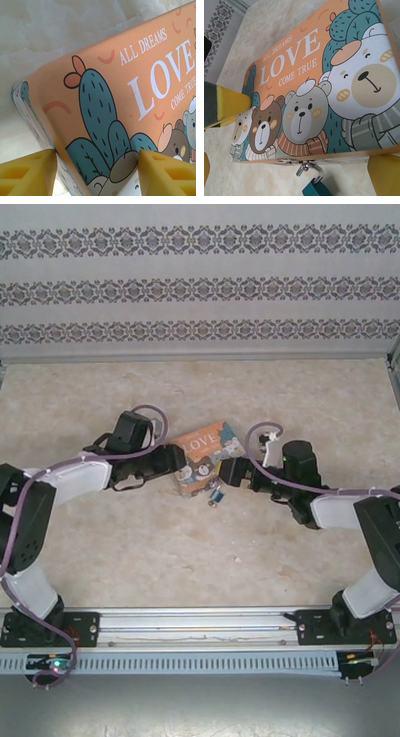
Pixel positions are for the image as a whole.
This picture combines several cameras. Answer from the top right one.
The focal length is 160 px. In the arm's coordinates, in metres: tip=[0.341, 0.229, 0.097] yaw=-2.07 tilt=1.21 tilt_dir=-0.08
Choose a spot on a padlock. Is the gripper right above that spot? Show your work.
Padlock: pixel (317, 189)
Where the gripper would land: (307, 164)
Gap right in the picture ≈ -0.032 m (measured parallel to the ground, though from here the point appears right of the landing spot)
Gap up in the picture ≈ -0.011 m
Picture right, in the arm's axes = (cos(yaw), sin(yaw)) = (cos(-2.07), sin(-2.07)) = (-0.479, -0.878)
Picture up, in the arm's axes = (-sin(yaw), cos(yaw)) = (0.878, -0.479)
Move = gap right × picture right + gap up × picture up = -0.032 × (-0.479, -0.878) + (-0.011) × (0.878, -0.479) = (0.006, 0.033) m
Target = tip + move = (0.341, 0.229) + (0.006, 0.033) = (0.347, 0.262) m
Length of the move = √(0.006² + 0.033²) = 0.034 m
Lined up (within 0.02 m)? 0.034 ≥ 0.02, so no
